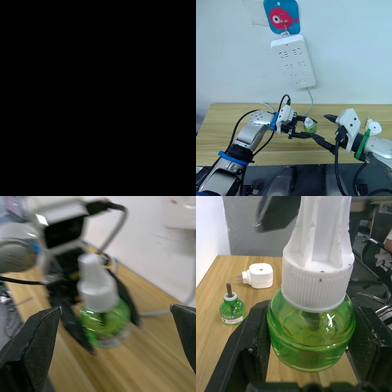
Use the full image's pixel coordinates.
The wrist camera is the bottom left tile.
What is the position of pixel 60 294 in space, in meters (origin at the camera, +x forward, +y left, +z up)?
(0.179, 0.041, 0.000)

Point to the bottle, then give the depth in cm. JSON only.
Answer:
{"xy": [100, 312], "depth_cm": 13.8}

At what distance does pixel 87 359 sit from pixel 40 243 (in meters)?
0.23

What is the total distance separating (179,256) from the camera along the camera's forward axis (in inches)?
12.22

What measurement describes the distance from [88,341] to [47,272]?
94mm

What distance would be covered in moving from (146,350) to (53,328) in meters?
0.25

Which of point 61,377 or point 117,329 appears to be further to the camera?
point 61,377

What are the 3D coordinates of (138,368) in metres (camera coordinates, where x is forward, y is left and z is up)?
(0.279, -0.071, -0.132)

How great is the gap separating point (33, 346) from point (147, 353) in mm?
270

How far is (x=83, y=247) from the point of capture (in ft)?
0.63

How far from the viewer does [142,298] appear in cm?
37.8

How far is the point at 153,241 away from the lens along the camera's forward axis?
1.150ft

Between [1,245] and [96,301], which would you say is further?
[1,245]

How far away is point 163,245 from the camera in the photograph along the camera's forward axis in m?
0.33

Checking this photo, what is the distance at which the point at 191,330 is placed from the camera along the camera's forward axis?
80 millimetres

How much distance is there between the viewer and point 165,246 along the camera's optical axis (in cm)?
32.8

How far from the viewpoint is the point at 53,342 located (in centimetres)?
9.1

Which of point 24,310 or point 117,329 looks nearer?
point 117,329
